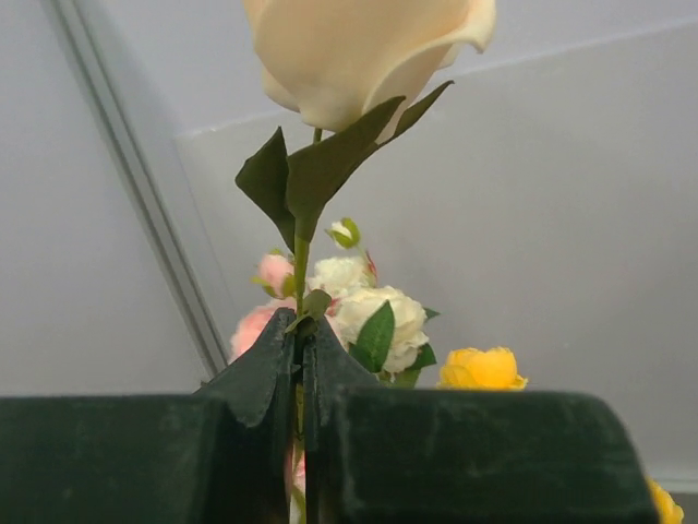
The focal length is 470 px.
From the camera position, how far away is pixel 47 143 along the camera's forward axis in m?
0.481

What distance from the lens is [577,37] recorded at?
1.548 feet

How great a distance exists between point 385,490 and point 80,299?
0.549 metres

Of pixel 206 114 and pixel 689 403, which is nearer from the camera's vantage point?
pixel 206 114

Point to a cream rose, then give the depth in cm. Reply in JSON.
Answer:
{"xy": [366, 55], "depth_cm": 9.2}

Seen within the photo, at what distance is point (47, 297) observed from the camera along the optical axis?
453 mm

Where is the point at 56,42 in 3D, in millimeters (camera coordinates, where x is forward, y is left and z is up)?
(506, 335, 252)

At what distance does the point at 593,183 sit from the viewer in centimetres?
52.7

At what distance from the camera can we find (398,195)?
0.566 meters

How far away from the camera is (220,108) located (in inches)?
21.56

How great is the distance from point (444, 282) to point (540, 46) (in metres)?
0.278

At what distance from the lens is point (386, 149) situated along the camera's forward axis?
0.543 metres

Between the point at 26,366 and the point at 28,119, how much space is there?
0.255 meters

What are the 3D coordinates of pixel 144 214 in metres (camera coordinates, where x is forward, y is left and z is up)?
(0.597, 0.270, 0.062)

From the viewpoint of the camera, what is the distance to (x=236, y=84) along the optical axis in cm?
53.2

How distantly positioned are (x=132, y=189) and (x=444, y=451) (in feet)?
2.056

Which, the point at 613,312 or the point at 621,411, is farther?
the point at 621,411

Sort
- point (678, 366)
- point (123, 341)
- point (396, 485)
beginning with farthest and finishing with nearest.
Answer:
point (678, 366), point (123, 341), point (396, 485)
